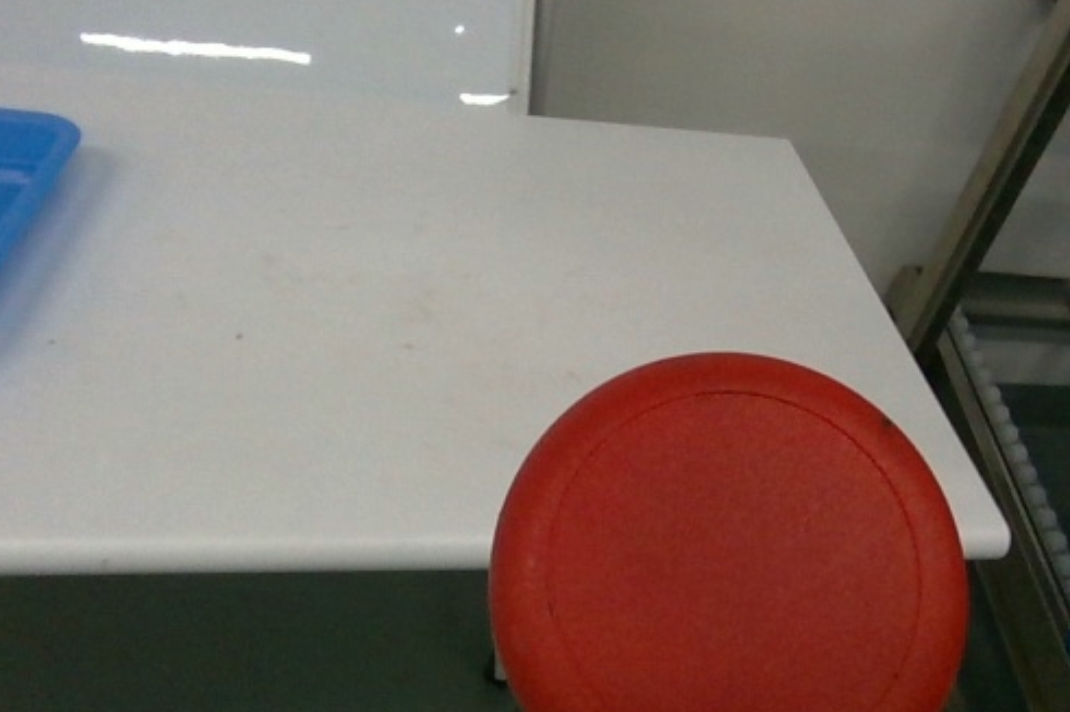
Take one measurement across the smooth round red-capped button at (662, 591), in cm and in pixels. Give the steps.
Real span ~ 3.7 cm
Edges: (491, 591), (966, 591)
Apparent span = 966 - 491 = 475 px
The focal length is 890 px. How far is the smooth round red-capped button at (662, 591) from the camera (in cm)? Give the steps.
Distance = focal length * real span / apparent span = 890 * 3.7 / 475 = 6.9 cm
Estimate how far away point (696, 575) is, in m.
0.066
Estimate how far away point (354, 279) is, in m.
0.599
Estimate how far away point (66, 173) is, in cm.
62.4
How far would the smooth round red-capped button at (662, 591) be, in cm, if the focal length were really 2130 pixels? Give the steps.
Distance = focal length * real span / apparent span = 2130 * 3.7 / 475 = 16.6 cm
